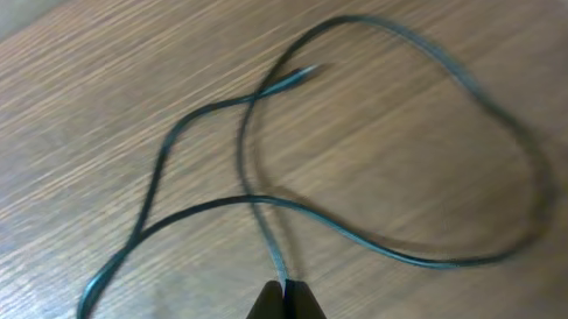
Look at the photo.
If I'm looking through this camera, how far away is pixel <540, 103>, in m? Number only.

0.179

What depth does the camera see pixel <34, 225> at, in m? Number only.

0.197

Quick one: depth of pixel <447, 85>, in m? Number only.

0.188

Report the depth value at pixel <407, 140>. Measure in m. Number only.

0.183

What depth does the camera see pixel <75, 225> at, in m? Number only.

0.194

